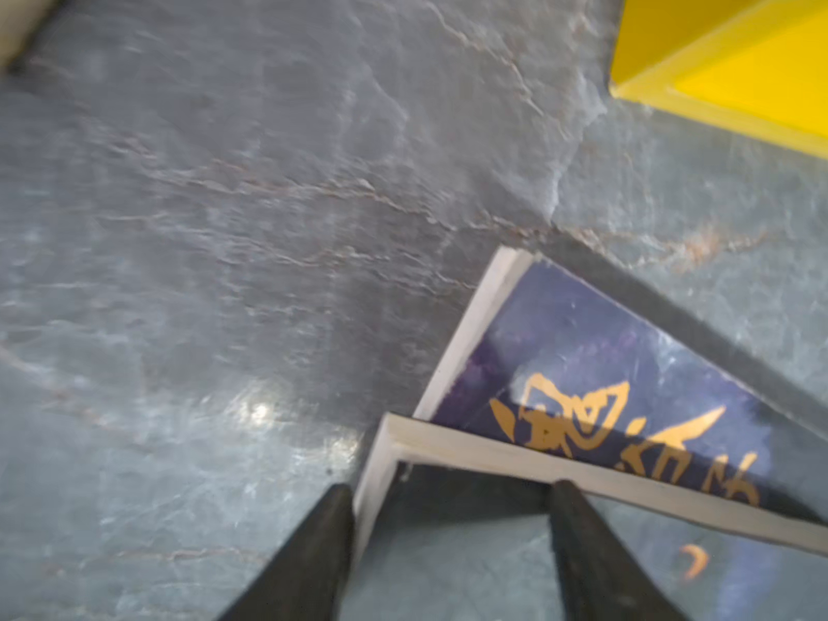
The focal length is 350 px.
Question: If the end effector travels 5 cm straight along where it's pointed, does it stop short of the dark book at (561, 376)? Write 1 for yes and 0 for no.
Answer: 0

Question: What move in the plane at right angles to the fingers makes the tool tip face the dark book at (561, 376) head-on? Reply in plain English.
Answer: Move 3.8 cm right and 2.0 cm up to align with the dark book at (561, 376).

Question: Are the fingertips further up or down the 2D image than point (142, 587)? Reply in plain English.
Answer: In the 2D image, the fingertips appear further up.

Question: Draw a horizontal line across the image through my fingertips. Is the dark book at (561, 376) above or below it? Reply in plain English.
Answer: In the image, the dark book at (561, 376) is above the fingertips.

